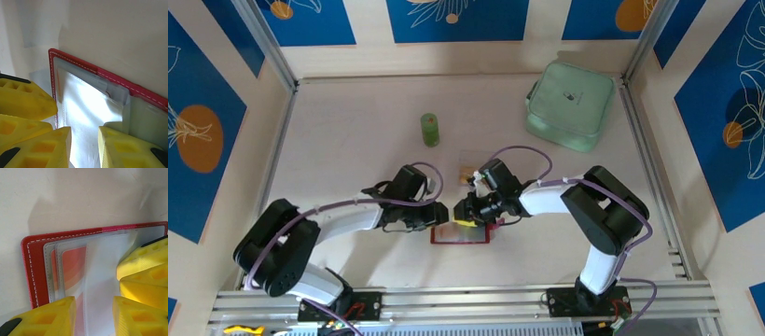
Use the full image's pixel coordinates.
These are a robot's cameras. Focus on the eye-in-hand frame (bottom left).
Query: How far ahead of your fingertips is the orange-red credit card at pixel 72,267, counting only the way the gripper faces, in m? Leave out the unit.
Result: 0.016
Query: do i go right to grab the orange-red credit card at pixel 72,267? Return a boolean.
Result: False
